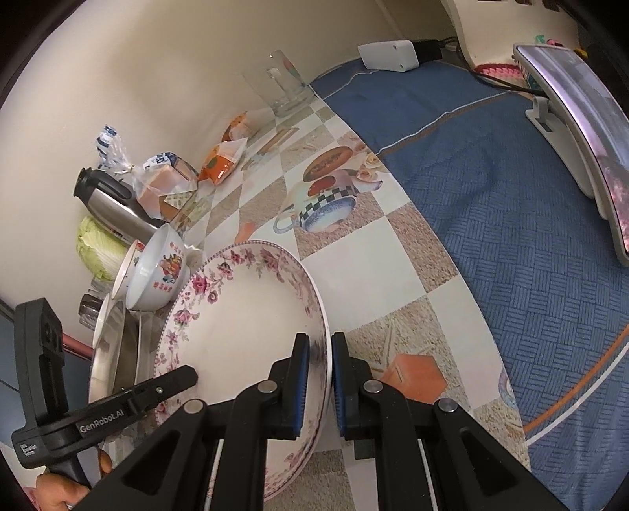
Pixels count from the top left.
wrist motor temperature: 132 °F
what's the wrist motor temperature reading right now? 132 °F
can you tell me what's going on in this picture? a black gripper is held over a table with a checkered cover, with a floral plate, bowls and food packets on it, and a blue patterned cloth with a phone on a stand off to the right.
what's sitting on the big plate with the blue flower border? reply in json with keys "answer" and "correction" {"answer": "nothing, the plate looks empty", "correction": "the flower border is pink/purple, not blue"}
How far from the camera would you say the blue cloth at 491,188 is? 0.112 m
So how far away from us is point 151,280 in this picture? 0.201 m
Along the viewing direction, how far away is point 373,177? 0.169 m
What is the distance between the camera and point 250,92? 0.399 m
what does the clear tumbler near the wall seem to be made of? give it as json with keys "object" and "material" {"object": "clear tumbler", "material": "glass or clear plastic"}
